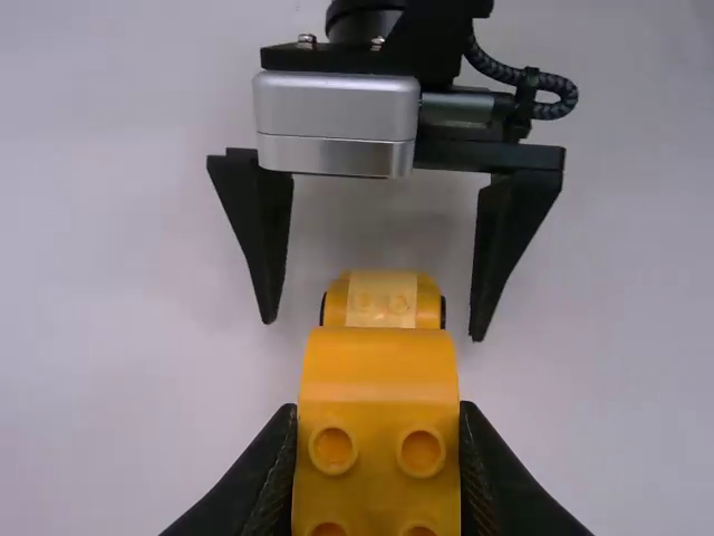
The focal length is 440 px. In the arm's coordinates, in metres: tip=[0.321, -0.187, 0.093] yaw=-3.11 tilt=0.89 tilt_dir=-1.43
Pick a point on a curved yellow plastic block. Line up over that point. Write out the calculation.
Curved yellow plastic block: at (379, 373)
Going straight down, the gripper lands at: (368, 430)
Offset right in the picture ≈ 0.003 m
Offset up in the picture ≈ 0.010 m
Picture right, in the arm's axes = (cos(yaw), sin(yaw)) = (cos(-3.11), sin(-3.11)) = (-1.000, -0.032)
Picture up, in the arm's axes = (-sin(yaw), cos(yaw)) = (0.032, -1.000)
Move = offset right · picture right + offset up · picture up = 0.003 · (-1.000, -0.032) + 0.010 · (0.032, -1.000) = (-0.003, -0.010) m
Goal = tip + move = (0.321, -0.187) + (-0.003, -0.010) = (0.318, -0.197) m
Distance to move = √((-0.003)² + (-0.010)²) = 0.010 m
Lined up already (within 0.02 m)? 0.010 < 0.02, so yes
